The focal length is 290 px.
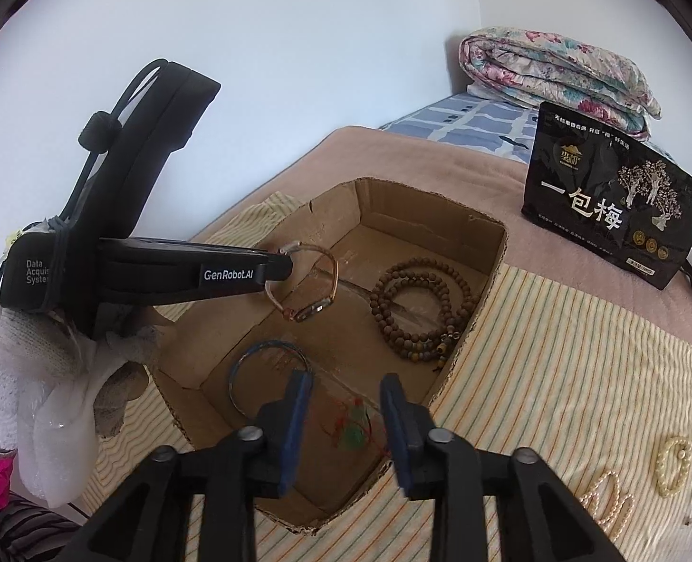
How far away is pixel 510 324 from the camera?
0.220 metres

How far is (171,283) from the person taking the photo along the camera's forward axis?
95 millimetres

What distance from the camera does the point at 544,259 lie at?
0.265 m

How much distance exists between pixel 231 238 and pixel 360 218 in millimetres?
169

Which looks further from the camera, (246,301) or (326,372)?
(246,301)

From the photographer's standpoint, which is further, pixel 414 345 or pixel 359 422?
pixel 414 345

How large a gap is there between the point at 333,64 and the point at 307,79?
0.083m

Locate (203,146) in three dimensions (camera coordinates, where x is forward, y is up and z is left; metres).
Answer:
(0.366, 0.205, 0.210)

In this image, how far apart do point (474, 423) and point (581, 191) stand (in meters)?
0.277

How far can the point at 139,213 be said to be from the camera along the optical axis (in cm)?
8.9

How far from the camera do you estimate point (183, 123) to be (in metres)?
0.093

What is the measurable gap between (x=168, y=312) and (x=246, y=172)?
271mm

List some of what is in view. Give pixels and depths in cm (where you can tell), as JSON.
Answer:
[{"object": "red-strapped watch", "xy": [310, 287], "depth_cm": 27.6}, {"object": "black snack bag", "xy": [608, 189]}, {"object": "blue bangle", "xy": [266, 376]}, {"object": "red-and-green cord charm", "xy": [353, 428]}, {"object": "striped cloth", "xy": [551, 376], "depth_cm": 18.0}, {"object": "pearl bracelet", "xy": [672, 465]}]

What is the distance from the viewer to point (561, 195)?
25.9 centimetres

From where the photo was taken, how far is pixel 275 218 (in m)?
0.374

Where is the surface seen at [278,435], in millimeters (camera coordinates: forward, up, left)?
(74, -44, 20)

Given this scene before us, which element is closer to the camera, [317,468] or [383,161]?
[317,468]

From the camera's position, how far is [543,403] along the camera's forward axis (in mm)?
168
